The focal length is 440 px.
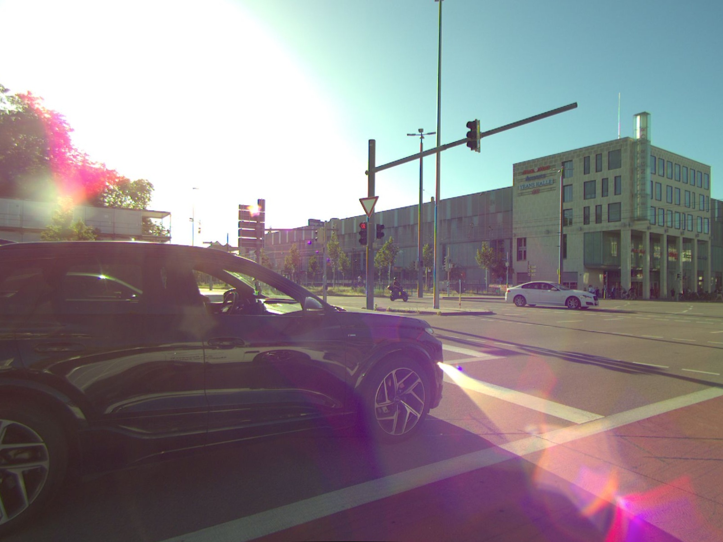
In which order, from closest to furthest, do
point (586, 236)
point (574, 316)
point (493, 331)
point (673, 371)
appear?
point (673, 371)
point (493, 331)
point (574, 316)
point (586, 236)

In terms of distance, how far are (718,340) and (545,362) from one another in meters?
6.23

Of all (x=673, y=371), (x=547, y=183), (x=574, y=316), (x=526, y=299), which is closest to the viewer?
(x=673, y=371)

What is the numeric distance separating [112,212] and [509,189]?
59.4 meters

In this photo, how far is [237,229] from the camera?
32.3 meters

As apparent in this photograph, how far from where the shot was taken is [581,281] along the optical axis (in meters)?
65.8

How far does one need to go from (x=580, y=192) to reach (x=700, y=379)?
66.2 m

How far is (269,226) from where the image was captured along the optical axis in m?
33.3

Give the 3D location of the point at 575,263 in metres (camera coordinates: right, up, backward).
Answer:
(31.28, 1.02, -66.17)

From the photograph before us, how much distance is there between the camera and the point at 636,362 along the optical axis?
7.95 m

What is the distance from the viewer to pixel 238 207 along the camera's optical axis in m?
32.5

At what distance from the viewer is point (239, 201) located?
3242 cm

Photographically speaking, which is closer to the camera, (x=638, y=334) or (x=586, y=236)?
(x=638, y=334)

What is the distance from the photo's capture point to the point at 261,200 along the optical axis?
33.2m

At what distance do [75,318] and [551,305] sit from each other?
2443 centimetres

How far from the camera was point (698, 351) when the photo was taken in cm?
915

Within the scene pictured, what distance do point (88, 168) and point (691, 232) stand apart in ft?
288

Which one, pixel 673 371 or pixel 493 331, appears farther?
pixel 493 331

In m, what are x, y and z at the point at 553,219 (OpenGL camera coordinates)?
(29.24, 7.50, -69.02)

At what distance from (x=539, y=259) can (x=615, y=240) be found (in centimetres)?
1062

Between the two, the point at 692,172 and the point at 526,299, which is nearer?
the point at 526,299

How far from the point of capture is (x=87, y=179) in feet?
168

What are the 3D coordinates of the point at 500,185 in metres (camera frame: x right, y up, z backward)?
(23.67, 14.09, -76.89)
